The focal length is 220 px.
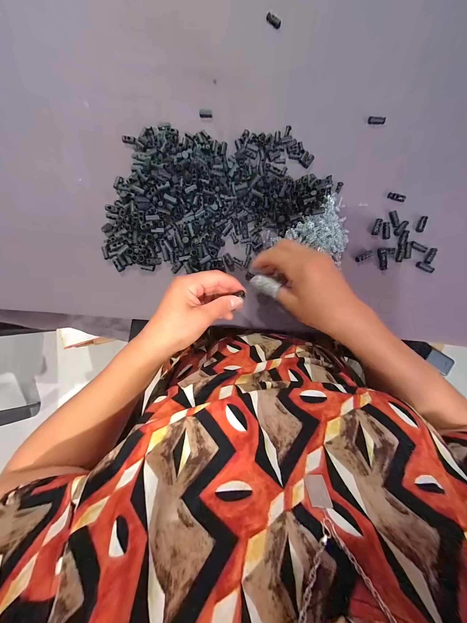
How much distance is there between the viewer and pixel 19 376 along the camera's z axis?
901 mm

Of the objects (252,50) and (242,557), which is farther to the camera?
(252,50)

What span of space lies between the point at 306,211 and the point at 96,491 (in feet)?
1.243

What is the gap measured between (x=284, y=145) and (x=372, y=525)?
0.449 m

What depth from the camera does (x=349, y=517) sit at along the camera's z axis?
153mm

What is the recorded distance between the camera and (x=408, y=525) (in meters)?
0.150

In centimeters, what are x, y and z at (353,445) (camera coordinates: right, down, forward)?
(9.9, 11.1, 18.4)

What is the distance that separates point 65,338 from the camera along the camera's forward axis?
71.9 centimetres

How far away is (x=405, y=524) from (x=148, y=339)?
0.829ft

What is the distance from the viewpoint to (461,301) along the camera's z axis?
523 mm

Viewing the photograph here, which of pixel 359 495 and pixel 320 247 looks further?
pixel 320 247

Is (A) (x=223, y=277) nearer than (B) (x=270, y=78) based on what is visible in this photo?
Yes

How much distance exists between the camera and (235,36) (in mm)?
457

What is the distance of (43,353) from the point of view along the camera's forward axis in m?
0.857

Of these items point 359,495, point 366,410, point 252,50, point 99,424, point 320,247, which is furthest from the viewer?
point 252,50

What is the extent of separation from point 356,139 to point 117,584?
63.0cm

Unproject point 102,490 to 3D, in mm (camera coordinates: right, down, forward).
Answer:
(-94, 128, 159)

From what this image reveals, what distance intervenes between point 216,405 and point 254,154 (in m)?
0.357

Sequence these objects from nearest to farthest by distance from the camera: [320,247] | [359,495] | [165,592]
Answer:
[165,592] → [359,495] → [320,247]

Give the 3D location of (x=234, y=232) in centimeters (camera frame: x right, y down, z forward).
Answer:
(0.2, -11.8, 33.2)

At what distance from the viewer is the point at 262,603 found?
0.378ft

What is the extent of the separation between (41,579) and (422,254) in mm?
517

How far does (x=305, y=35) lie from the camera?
0.427m
